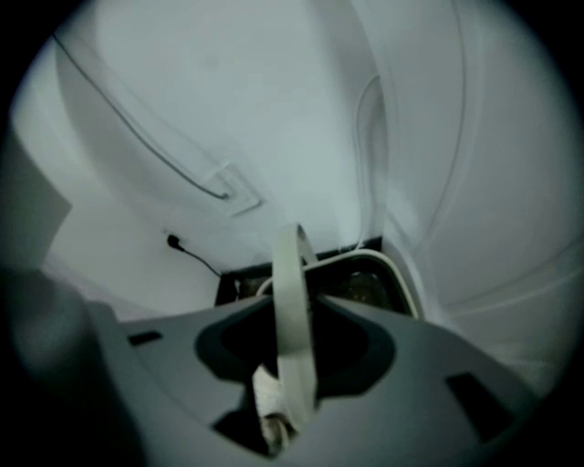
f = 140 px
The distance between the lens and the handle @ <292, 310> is 8.5cm.
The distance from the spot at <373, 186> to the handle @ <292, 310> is 23.2cm.
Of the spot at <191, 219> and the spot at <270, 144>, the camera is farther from the spot at <191, 219>.
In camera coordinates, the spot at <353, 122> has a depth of 13.9cm.
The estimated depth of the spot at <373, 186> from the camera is 21.5cm.
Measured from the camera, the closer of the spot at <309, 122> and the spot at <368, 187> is the spot at <309, 122>.
